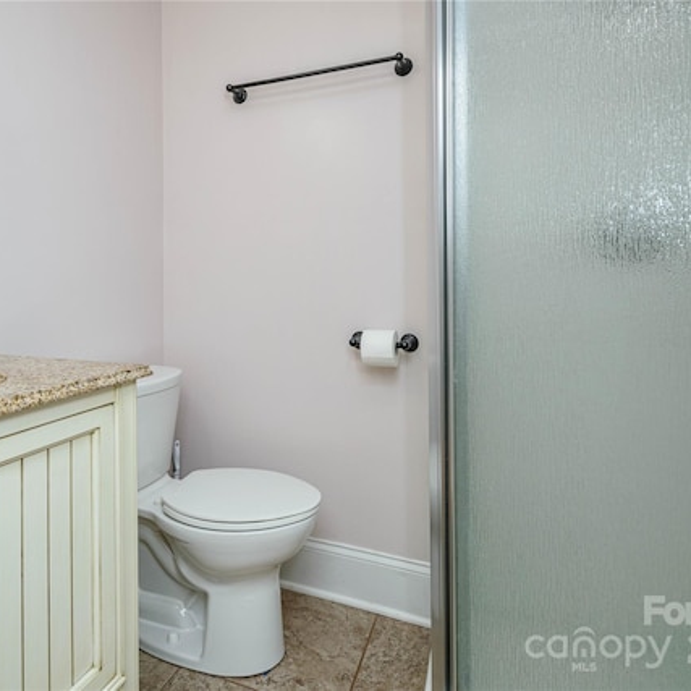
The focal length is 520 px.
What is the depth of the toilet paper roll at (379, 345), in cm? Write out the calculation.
Opposite edges: (359, 350), (397, 350)
Real size ≈ 11.5 cm
Size in pixels = 397 - 359 = 38 px
Depth = focal length × real size / size in pixels = 520 × 11.5 / 38 = 157.4 cm
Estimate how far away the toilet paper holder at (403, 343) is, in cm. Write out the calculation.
Opposite edges: (349, 338), (419, 344)
Real size ≈ 21.0 cm
Size in pixels = √((419 - 349)² + (344 - 338)²) = 70 px
Depth = focal length × real size / size in pixels = 520 × 21.0 / 70 = 156.0 cm
